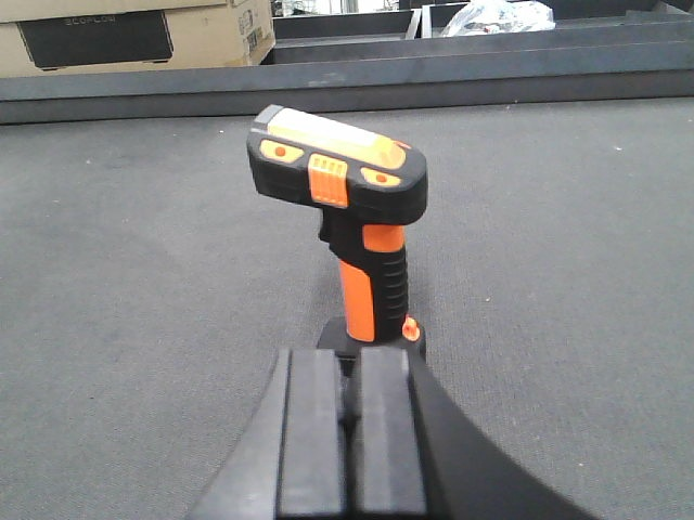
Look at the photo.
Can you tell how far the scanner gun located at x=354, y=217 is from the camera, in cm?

30.1 centimeters

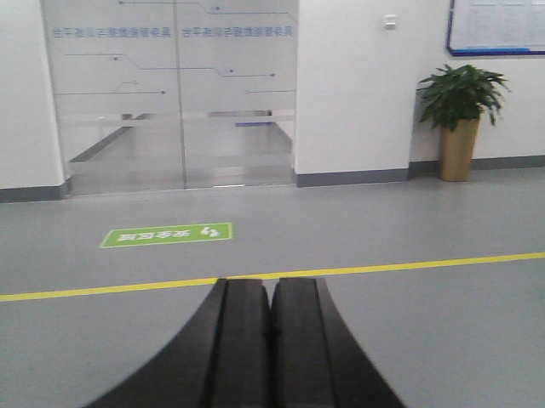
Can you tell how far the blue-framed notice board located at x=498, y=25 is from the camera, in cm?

344.3 centimeters

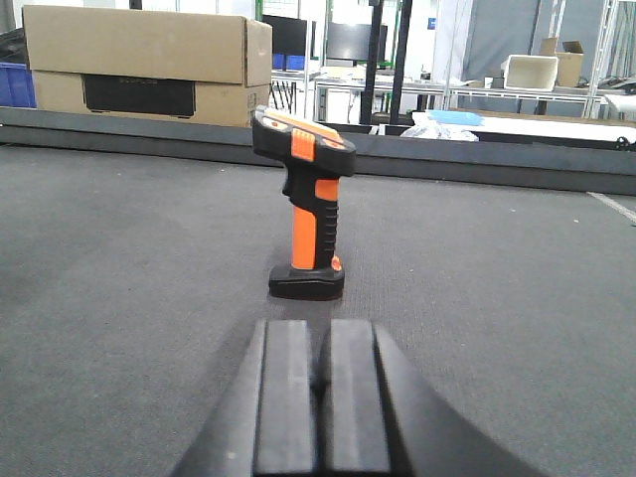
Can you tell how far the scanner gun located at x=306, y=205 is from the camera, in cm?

47.2 centimeters

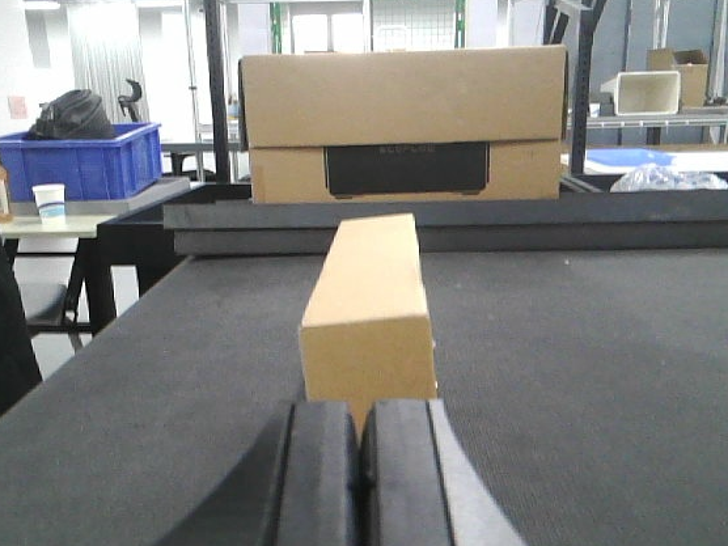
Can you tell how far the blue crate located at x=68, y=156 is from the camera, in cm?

151.7 centimeters

